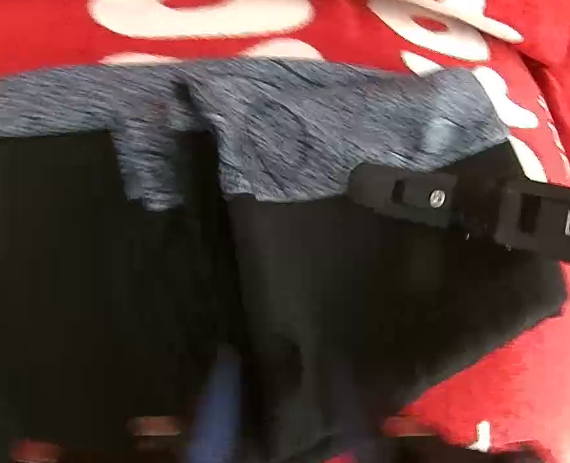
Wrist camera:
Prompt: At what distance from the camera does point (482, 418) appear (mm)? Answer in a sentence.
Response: The distance between the lens and point (482, 418) is 200 millimetres.

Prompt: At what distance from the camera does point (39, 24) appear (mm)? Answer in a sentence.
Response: The distance between the lens and point (39, 24) is 161 millimetres.

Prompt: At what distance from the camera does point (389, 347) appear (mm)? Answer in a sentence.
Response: The distance between the lens and point (389, 347) is 153 millimetres.

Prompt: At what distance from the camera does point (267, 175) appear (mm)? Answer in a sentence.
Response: The distance between the lens and point (267, 175) is 160 millimetres.

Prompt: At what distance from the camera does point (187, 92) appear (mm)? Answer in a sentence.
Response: The distance between the lens and point (187, 92) is 163 millimetres.

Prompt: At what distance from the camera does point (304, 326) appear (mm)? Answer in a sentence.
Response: The distance between the lens and point (304, 326) is 148 millimetres.

